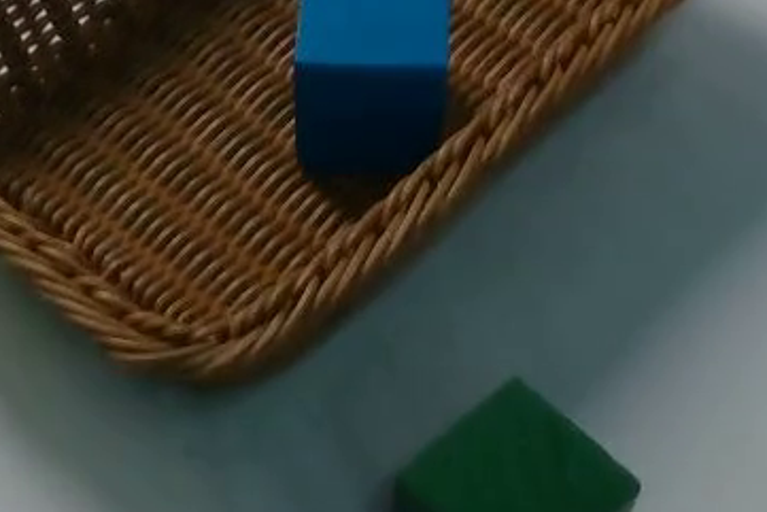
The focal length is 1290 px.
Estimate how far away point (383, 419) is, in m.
0.428
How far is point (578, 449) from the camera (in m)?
0.363
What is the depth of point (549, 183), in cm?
47.3
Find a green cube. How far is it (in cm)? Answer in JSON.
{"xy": [510, 504], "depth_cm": 35.6}
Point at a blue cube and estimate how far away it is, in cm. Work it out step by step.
Location: (370, 73)
Edge pixels: (294, 67), (447, 67)
Size in the image = 447 - 294 = 153 px
Actual size: about 4.9 cm
Depth = focal length * actual size / size in the image = 1290 * 4.9 / 153 = 41.3 cm
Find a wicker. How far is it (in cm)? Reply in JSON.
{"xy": [77, 79], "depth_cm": 49.2}
